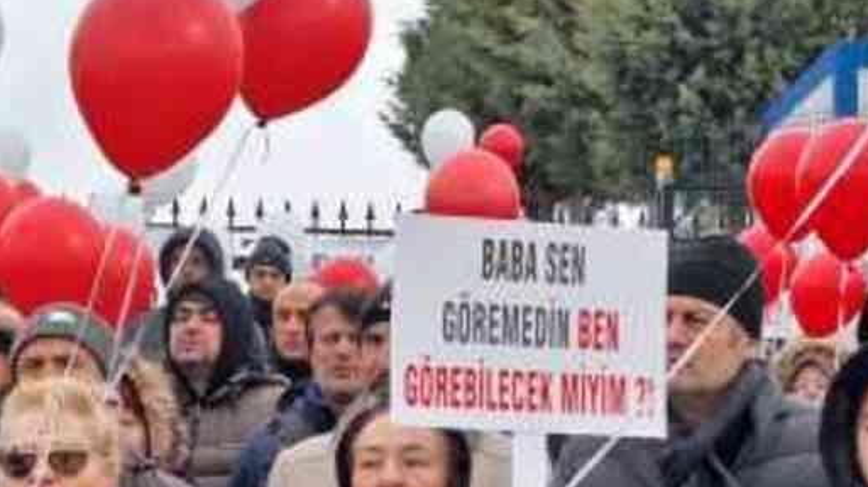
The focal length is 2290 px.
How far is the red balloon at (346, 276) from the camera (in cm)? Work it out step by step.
Opposite edges: (314, 274), (379, 278)
Physical size ≈ 18.8 cm
Apparent size = √((379 − 314)² + (278 − 274)²) = 65 px
Depth = focal length × physical size ÷ apparent size = 2290 × 18.8 ÷ 65 = 662.3 cm
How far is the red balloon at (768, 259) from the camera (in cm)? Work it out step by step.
Opposite edges: (752, 224), (782, 297)
Physical size ≈ 31.0 cm
Apparent size = √((782 − 752)² + (297 − 224)²) = 79 px
Depth = focal length × physical size ÷ apparent size = 2290 × 31.0 ÷ 79 = 898.6 cm
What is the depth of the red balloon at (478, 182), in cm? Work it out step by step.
Opposite edges: (423, 190), (520, 189)
Physical size ≈ 32.2 cm
Apparent size = √((520 − 423)² + (190 − 189)²) = 97 px
Depth = focal length × physical size ÷ apparent size = 2290 × 32.2 ÷ 97 = 760.2 cm
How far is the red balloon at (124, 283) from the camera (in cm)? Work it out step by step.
Opposite edges: (138, 232), (117, 327)
Physical size ≈ 26.9 cm
Apparent size = √((138 − 117)² + (327 − 232)²) = 97 px
Depth = focal length × physical size ÷ apparent size = 2290 × 26.9 ÷ 97 = 635.1 cm
